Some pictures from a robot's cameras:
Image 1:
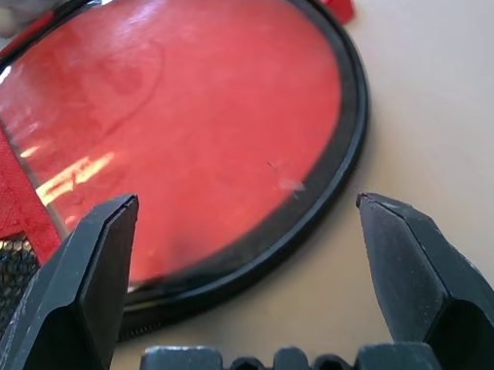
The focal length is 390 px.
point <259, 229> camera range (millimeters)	138
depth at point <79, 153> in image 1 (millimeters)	160
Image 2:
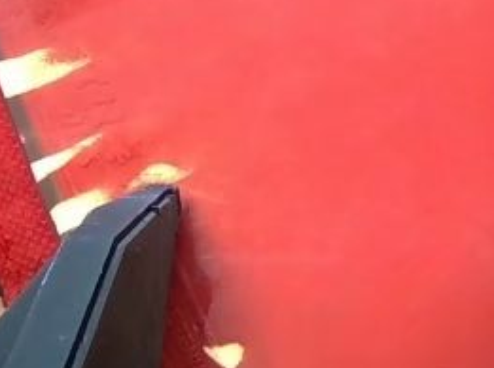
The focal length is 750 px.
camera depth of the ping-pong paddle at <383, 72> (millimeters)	132
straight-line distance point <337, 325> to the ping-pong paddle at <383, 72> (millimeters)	45
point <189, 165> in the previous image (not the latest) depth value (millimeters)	153
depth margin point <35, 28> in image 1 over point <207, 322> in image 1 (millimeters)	52
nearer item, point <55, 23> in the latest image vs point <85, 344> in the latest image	point <85, 344> in the latest image
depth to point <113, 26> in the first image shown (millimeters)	191
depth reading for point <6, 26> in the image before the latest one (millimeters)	189
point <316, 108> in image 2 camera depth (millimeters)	132
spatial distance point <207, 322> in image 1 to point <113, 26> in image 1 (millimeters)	151
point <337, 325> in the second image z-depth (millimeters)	121
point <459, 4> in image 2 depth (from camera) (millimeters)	134
